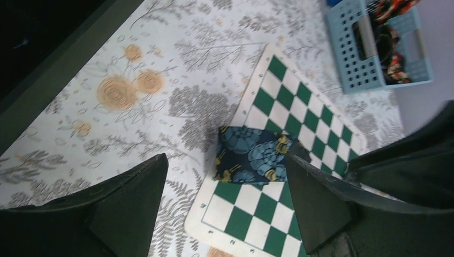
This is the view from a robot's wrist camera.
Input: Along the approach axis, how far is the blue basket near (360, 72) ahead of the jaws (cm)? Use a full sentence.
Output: The along-axis distance from the fingertips to the blue basket near (360, 72) works out to 31.3 centimetres.
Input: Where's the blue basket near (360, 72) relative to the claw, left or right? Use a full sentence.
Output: To center on the blue basket near (360, 72), the arm must translate right.
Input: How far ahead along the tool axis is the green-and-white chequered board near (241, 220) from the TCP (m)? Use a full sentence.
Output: The gripper's remaining advance to be level with the green-and-white chequered board near (241, 220) is 0.028 metres.
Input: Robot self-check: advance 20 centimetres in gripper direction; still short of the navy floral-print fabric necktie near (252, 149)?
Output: no
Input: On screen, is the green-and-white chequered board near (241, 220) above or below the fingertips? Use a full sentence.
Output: The green-and-white chequered board near (241, 220) appears below the fingertips in the 2D image.
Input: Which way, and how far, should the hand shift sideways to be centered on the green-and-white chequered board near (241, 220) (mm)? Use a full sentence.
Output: The left/right gap between the gripper fingers and the green-and-white chequered board near (241, 220) measures 21 millimetres right.
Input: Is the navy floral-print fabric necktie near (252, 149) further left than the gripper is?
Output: no
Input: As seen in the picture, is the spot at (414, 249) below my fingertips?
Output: Yes.
